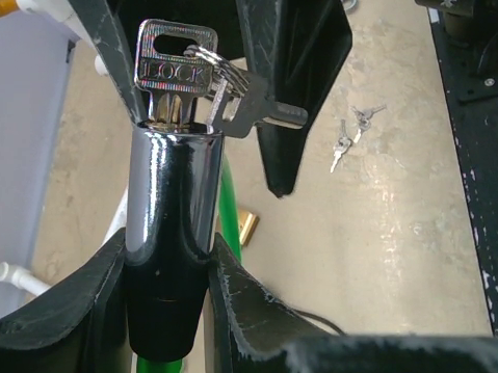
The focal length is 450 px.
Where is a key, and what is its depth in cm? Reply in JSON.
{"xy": [174, 76], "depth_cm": 9.7}
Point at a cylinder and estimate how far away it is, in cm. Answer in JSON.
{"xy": [174, 158], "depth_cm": 9.7}
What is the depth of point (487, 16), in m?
0.471
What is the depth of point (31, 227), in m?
0.871
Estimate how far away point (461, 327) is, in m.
0.449
